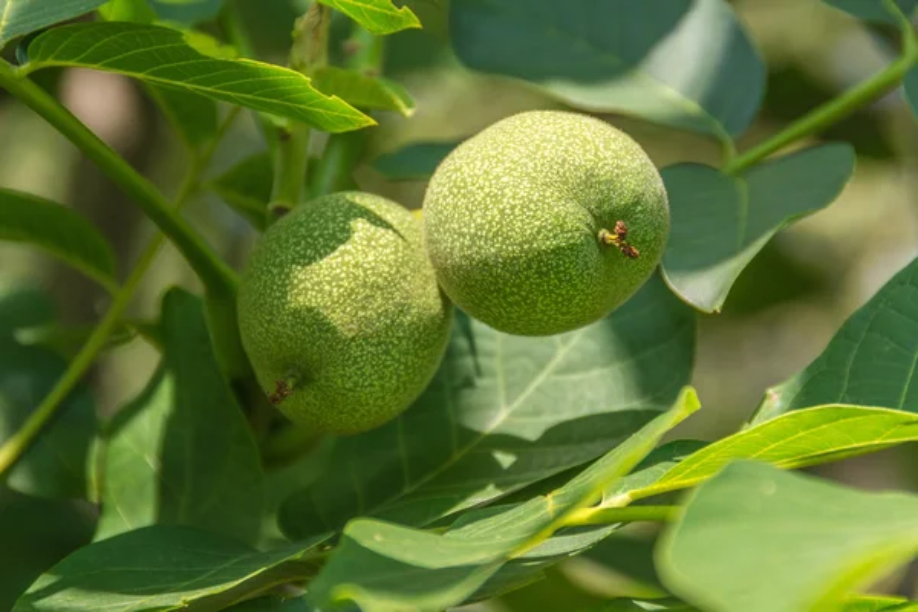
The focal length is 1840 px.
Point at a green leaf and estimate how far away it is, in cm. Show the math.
Position in the image: (505, 415)
Opposite edges: (282, 522), (692, 329)
Span in the image = sqrt((692 - 282)^2 + (522 - 329)^2) = 453 px
Real span: about 8.9 cm
Distance from the camera = focal length * real span / span in the image = 1840 * 8.9 / 453 = 36.2 cm
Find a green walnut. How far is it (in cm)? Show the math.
Position in the image: (543, 221)
Opposite edges: (427, 251), (666, 196)
Span in the image = sqrt((666 - 427)^2 + (251 - 196)^2) = 245 px
Real span: about 4.3 cm
Distance from the camera = focal length * real span / span in the image = 1840 * 4.3 / 245 = 32.3 cm
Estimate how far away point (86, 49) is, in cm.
31.6
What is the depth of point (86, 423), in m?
0.379
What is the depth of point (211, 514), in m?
0.357
